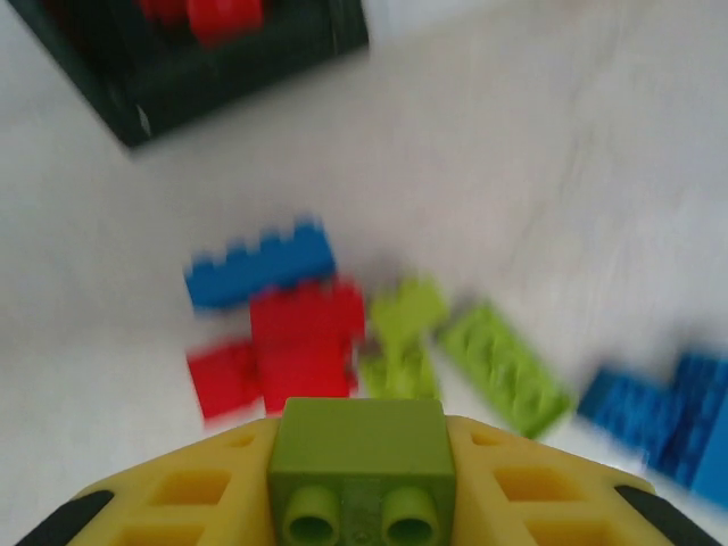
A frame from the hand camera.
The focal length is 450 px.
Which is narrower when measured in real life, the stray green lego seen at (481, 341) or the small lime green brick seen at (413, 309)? the small lime green brick
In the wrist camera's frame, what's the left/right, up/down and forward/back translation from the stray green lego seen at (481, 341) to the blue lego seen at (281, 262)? 8.9 cm to the left, 3.6 cm up, 1.5 cm back
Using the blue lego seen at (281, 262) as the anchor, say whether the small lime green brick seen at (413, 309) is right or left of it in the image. right
